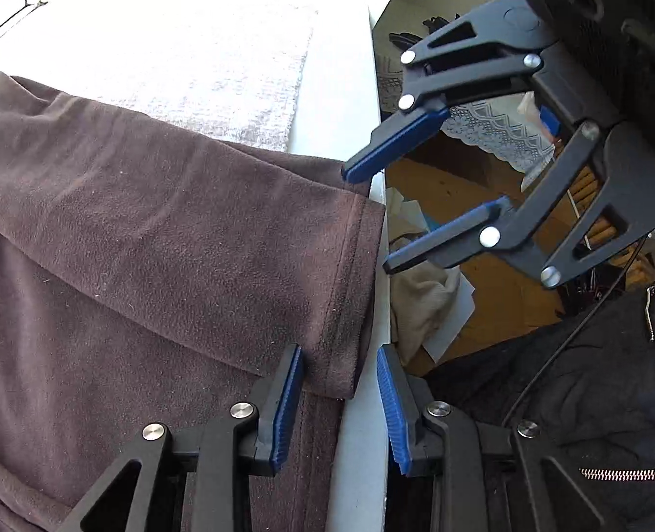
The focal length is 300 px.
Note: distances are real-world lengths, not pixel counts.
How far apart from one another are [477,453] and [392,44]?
801 millimetres

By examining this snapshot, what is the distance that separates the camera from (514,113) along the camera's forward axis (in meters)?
0.625

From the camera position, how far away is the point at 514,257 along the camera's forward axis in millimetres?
105

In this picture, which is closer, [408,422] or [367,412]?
[408,422]

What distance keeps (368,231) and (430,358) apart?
523mm

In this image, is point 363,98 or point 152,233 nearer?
point 152,233

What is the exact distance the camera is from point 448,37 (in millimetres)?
106

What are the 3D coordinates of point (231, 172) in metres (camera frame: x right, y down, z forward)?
(-0.051, -0.050, 0.150)

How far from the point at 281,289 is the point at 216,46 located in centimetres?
27.0

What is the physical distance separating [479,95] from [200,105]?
0.645 feet

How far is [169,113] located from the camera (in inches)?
7.34

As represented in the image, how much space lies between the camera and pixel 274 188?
15.3 cm

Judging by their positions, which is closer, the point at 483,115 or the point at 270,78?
the point at 270,78

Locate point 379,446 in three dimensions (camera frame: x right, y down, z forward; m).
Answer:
(0.028, 0.099, 0.142)

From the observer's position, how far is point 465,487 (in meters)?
0.045

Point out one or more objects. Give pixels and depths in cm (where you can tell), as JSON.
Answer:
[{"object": "white table", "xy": [360, 470]}, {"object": "pale plaid cloth", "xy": [228, 79], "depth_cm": 21.4}]

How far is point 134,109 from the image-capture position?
0.180 meters

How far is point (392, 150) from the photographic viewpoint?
12.9 centimetres
